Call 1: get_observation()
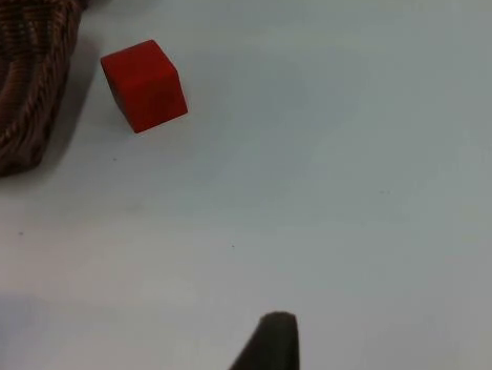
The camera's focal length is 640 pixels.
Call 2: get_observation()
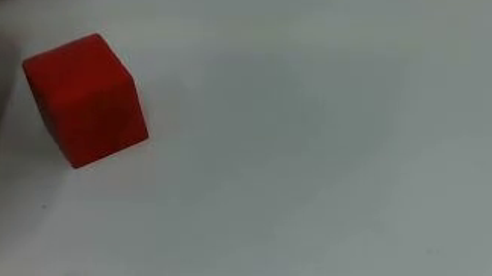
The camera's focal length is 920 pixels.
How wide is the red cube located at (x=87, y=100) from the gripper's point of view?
approx. 5.8cm

